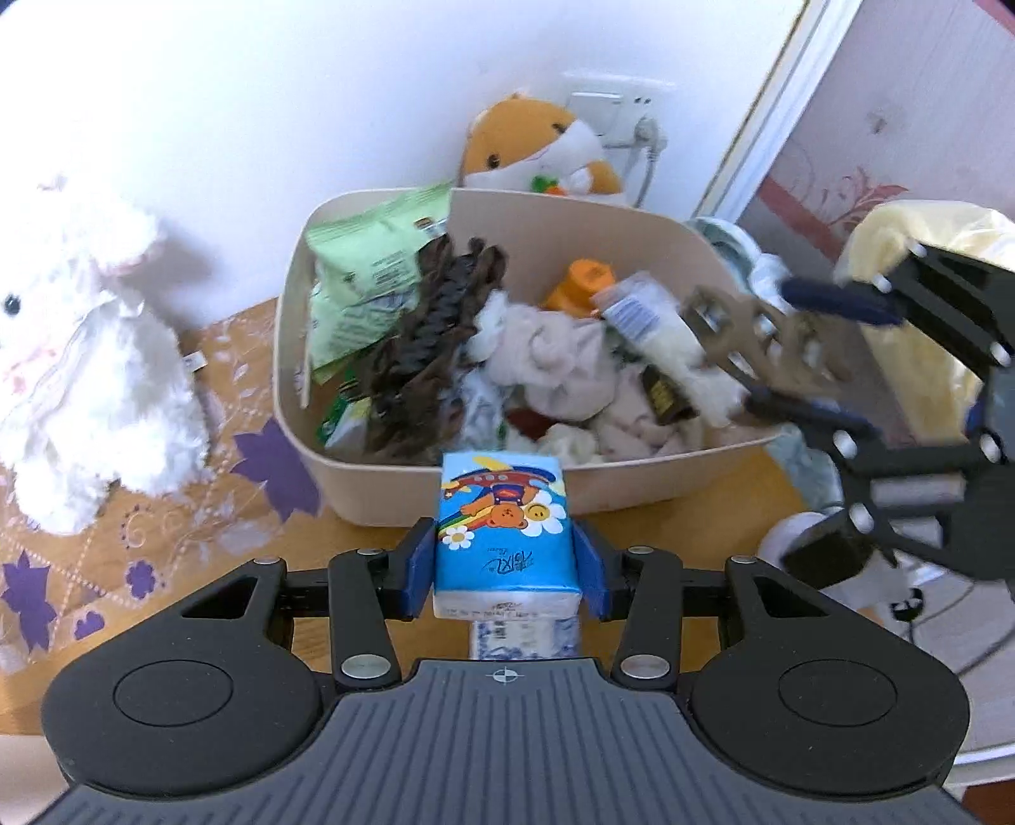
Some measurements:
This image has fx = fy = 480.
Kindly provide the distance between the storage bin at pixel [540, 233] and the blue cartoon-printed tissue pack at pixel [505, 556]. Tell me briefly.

That's roughly 26.6 centimetres.

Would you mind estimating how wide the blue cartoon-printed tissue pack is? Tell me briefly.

4.0 centimetres

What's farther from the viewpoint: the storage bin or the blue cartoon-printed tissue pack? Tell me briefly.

The storage bin is more distant.

